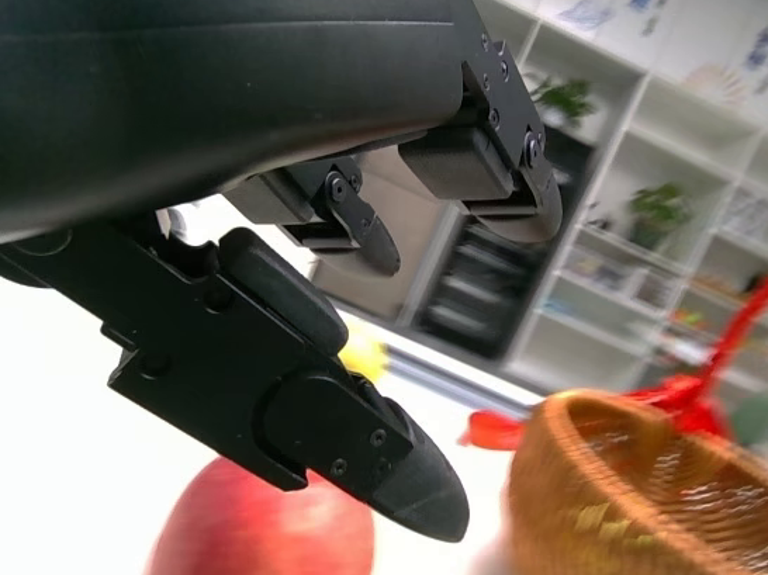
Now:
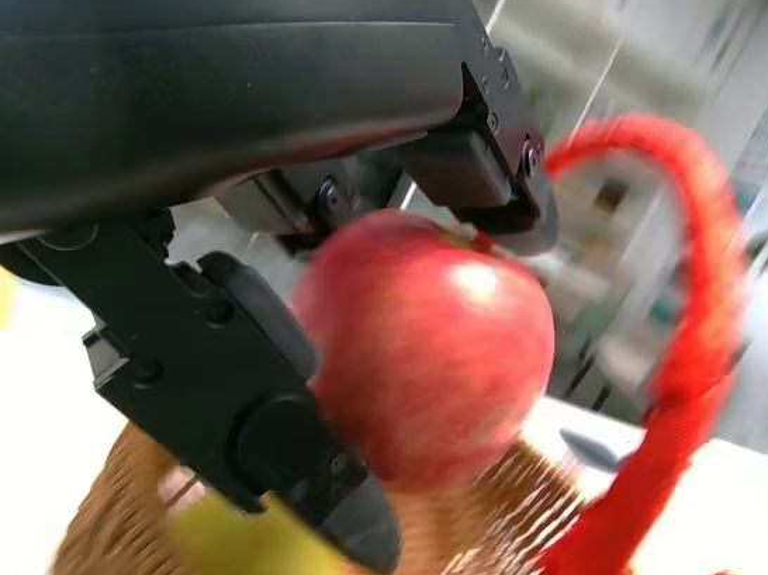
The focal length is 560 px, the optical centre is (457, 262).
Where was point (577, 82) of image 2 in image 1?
[717, 177]
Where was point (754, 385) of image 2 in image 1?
out of view
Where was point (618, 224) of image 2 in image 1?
[767, 319]
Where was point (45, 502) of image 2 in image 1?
hidden
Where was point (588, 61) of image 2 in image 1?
[728, 156]
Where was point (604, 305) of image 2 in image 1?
[761, 408]
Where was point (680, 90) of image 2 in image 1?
out of view
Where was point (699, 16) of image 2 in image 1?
out of view
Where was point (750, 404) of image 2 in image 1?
out of view
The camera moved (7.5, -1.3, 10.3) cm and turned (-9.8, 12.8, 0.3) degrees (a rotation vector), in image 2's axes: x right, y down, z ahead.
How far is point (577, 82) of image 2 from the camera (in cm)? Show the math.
Same point in image 1: (717, 177)
Lens distortion: small
Corrected for the turn = (717, 177) rotated by (9.8, -12.8, -0.3) degrees = (583, 84)
Shift in x = 583 - 577 = 6 px, too small to triangulate
Depth by eye ≈ 398.4 cm
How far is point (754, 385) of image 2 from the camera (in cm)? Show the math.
Same point in image 1: out of view, so can't triangulate
Depth by eye ≈ 284.0 cm
